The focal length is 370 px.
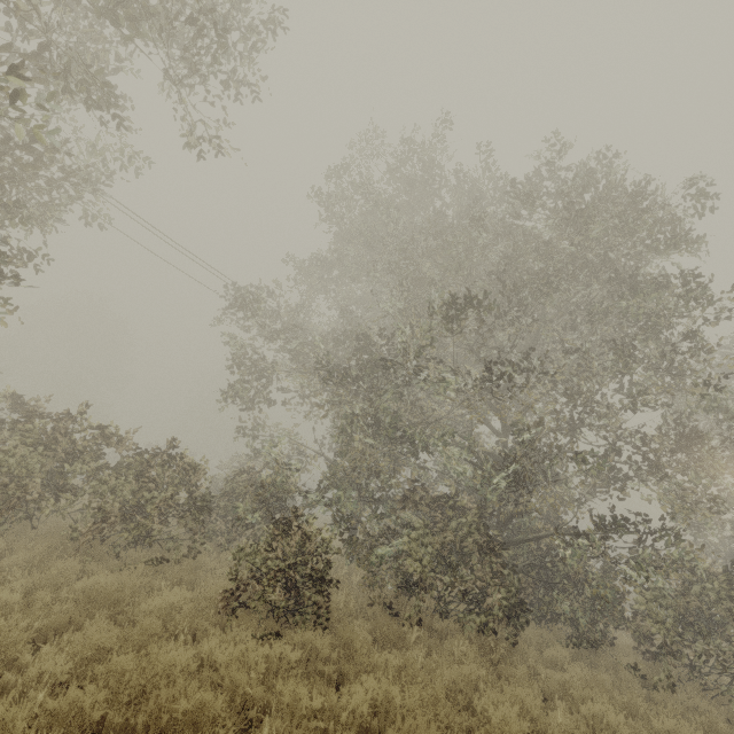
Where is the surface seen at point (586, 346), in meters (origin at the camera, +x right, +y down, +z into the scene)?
(4.44, -0.41, 7.43)

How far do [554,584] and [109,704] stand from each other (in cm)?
1043

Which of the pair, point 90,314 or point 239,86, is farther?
point 90,314

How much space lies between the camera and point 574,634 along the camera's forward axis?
1034cm

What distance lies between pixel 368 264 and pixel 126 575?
10986mm

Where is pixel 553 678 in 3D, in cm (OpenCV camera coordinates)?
(371, 620, 731)

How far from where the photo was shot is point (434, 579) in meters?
9.05

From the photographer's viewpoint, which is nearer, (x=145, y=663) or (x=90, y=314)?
(x=145, y=663)

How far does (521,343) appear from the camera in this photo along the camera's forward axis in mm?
12867

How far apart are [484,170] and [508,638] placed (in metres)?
13.3

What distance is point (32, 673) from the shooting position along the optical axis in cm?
422

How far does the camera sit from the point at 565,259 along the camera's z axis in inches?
374

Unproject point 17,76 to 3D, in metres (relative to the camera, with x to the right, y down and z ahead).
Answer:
(-4.14, -3.44, 4.35)

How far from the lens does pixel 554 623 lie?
1116 cm

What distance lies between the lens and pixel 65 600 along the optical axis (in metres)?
6.39

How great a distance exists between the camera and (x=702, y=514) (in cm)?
834

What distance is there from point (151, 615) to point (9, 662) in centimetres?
178

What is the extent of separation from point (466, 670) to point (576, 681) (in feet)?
8.78

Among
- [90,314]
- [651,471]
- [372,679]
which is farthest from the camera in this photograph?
[90,314]

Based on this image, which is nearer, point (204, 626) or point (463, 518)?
point (204, 626)

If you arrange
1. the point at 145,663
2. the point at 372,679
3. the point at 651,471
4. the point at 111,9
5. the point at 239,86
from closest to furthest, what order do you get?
the point at 145,663
the point at 372,679
the point at 111,9
the point at 239,86
the point at 651,471

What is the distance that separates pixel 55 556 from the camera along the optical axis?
7.30m
